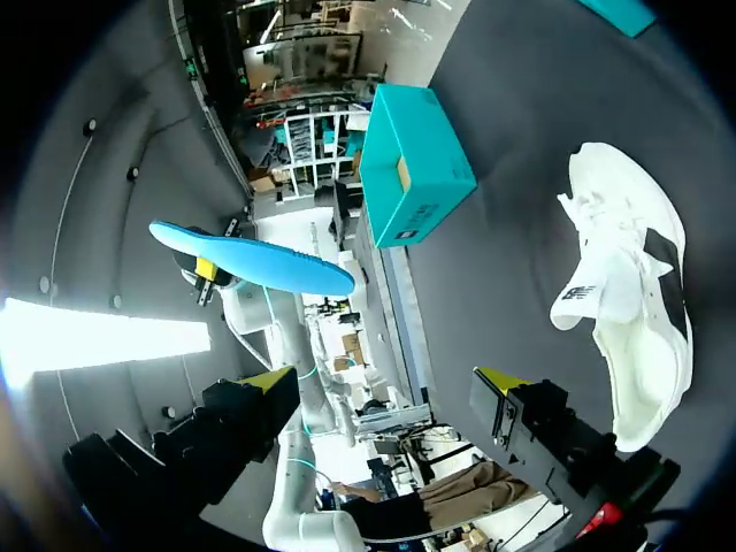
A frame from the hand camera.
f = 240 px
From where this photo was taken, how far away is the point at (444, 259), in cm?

60.7

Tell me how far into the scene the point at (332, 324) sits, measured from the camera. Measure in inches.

174.0

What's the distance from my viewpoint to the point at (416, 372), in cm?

124.8

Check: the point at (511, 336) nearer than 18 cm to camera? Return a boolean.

False

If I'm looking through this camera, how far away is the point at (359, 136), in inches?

135.7

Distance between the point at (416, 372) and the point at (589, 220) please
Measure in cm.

122.8

